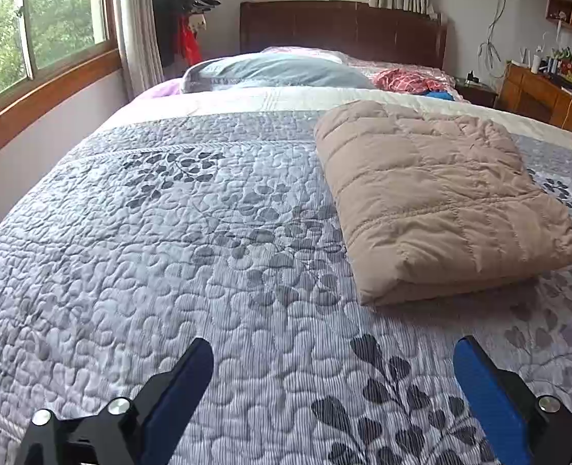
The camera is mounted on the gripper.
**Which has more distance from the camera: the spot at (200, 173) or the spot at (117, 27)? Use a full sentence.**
From the camera's viewpoint, the farther of the spot at (117, 27) and the spot at (200, 173) is the spot at (117, 27).

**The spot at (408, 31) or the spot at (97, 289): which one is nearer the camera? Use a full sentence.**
Of the spot at (408, 31) and the spot at (97, 289), the shallower in depth is the spot at (97, 289).

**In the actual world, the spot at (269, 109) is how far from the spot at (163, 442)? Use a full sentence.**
A straight line from the spot at (269, 109) to the spot at (163, 442) would be 25.5 in long.

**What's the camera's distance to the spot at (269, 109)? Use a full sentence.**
The spot at (269, 109) has a depth from the camera of 25.0 in.

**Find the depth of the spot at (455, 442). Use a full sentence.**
The spot at (455, 442) lies at roughly 6.4 in from the camera.

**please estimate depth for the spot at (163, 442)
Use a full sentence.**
In this image, the depth of the spot at (163, 442) is roughly 2.8 in.

